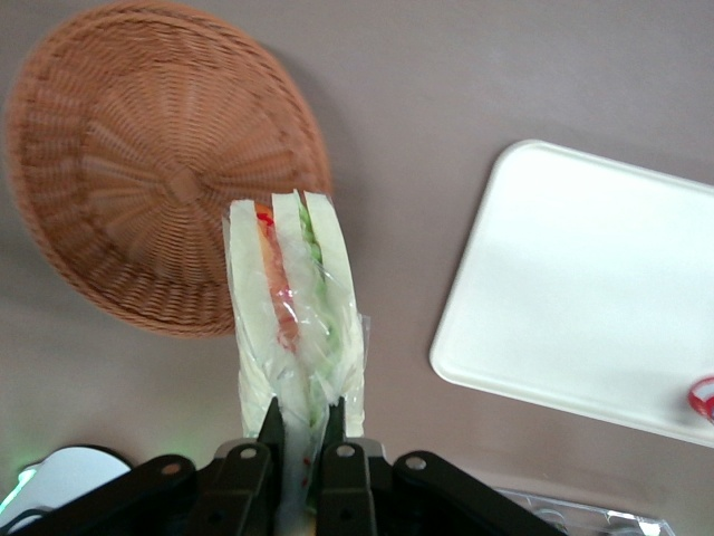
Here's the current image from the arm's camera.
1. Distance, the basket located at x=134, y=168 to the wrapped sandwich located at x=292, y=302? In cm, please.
35.7 cm
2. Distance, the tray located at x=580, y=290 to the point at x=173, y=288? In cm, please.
42.4 cm
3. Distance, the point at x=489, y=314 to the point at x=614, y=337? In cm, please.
13.7 cm
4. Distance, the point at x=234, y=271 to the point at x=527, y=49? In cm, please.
34.7 cm
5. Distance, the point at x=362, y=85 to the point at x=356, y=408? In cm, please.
32.6 cm
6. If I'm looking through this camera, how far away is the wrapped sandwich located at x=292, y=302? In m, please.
0.151 m
